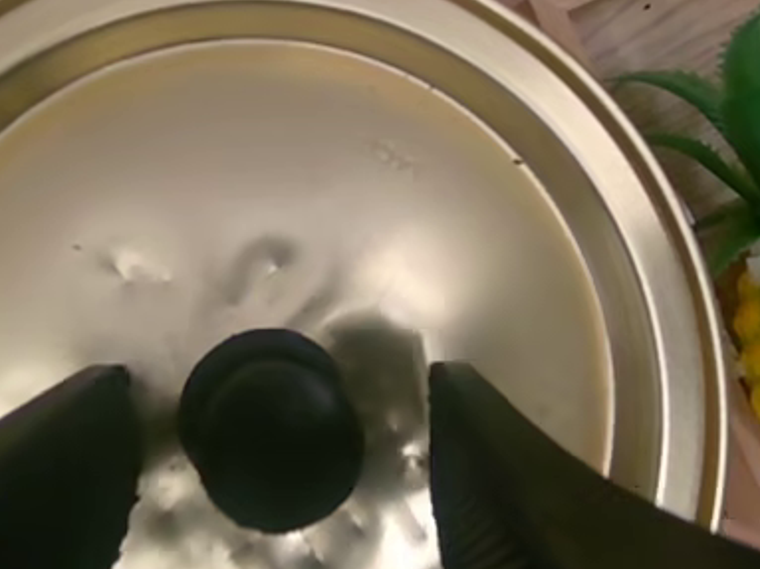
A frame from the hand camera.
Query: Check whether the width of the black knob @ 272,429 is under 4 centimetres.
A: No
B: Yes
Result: B
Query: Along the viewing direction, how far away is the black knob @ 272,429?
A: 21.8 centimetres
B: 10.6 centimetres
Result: B
